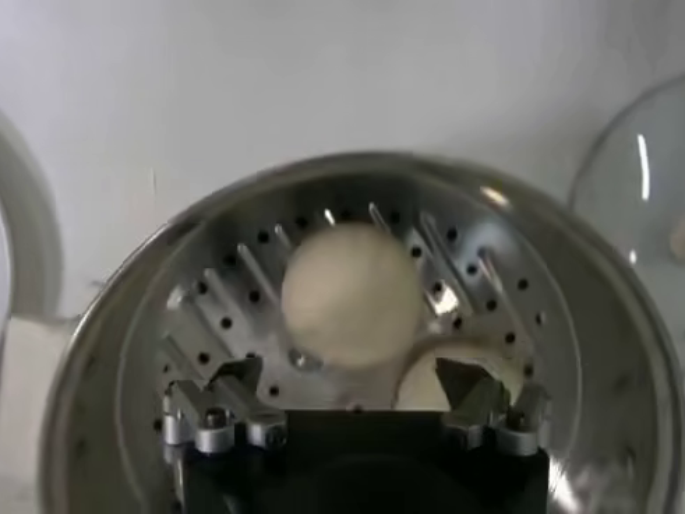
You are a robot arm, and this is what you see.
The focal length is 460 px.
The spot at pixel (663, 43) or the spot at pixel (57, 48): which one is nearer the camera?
the spot at pixel (57, 48)

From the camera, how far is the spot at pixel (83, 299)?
38.9 centimetres or so.

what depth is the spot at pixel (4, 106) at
The camera is 35.3 centimetres from the spot at pixel (4, 106).

